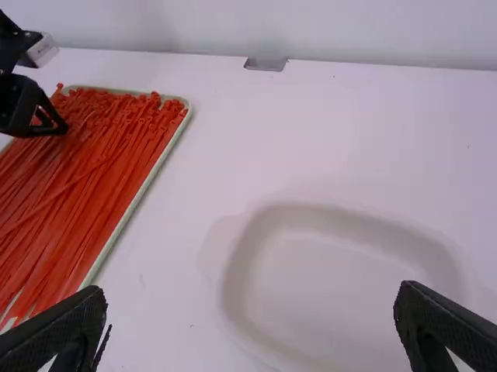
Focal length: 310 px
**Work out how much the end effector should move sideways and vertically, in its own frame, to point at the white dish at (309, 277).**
Right by 5 centimetres, then down by 12 centimetres

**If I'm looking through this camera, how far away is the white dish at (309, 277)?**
28 centimetres

